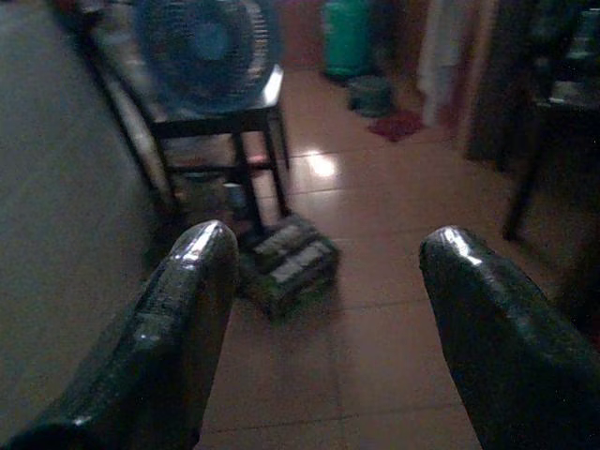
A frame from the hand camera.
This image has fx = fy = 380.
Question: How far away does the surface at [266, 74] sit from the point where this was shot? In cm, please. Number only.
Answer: 65.2

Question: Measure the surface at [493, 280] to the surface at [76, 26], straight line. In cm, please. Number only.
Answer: 107.1

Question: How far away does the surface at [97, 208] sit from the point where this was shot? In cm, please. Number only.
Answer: 89.8

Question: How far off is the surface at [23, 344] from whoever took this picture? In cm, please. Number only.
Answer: 63.5

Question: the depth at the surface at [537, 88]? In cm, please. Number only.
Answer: 92.8

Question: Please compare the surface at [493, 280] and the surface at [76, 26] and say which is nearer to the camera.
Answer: surface at [493, 280]

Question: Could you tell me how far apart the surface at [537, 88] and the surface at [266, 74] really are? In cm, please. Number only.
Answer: 70.1

